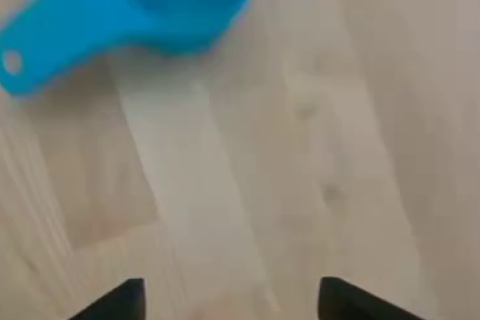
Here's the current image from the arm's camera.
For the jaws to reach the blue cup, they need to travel 6.0 cm left, 7.4 cm up and 10.1 cm forward.
